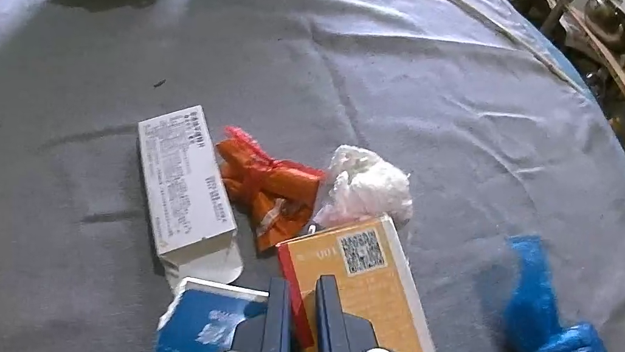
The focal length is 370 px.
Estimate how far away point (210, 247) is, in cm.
20.1
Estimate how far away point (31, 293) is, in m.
0.18
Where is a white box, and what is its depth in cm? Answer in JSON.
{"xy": [183, 181], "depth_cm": 21.2}
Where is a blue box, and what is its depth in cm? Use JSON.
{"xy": [207, 324], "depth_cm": 15.8}
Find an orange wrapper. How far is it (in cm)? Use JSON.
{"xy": [270, 188], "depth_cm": 21.8}
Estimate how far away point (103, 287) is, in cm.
19.1
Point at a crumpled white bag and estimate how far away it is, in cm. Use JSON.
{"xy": [368, 184], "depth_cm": 18.6}
